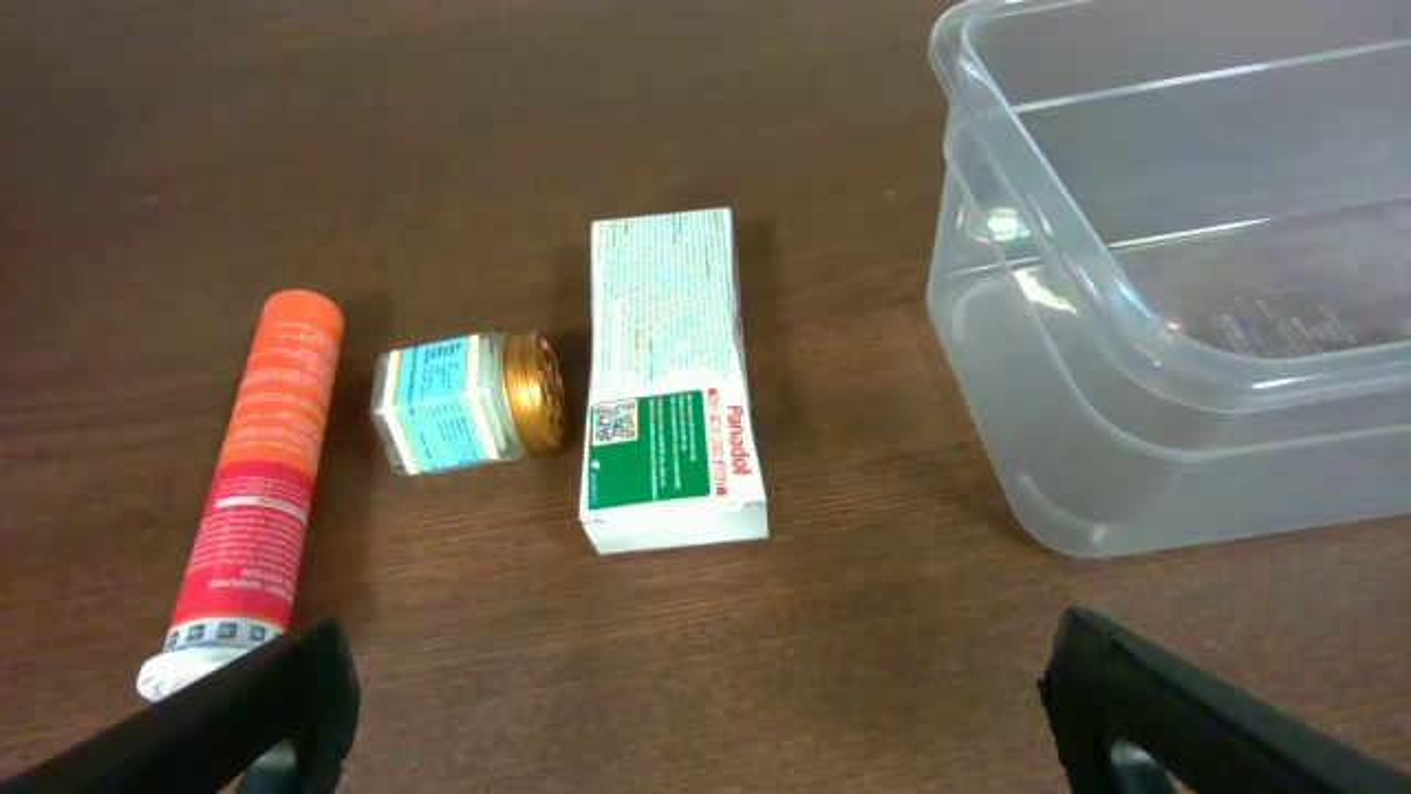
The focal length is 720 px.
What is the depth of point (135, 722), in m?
0.066
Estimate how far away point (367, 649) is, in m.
0.207
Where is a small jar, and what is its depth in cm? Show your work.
Pixel: (468, 389)
Edge pixels: (373, 417), (560, 385)
Apparent span = sqrt((560 - 373)**2 + (417 - 385)**2) = 190 px
Physical span ~ 5.6 cm
Depth = focal length * physical span / apparent span = 720 * 5.6 / 190 = 21.2 cm
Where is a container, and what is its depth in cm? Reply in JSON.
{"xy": [1169, 294], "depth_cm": 25.2}
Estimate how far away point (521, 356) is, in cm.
22.0
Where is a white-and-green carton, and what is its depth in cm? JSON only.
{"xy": [673, 484], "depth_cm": 19.8}
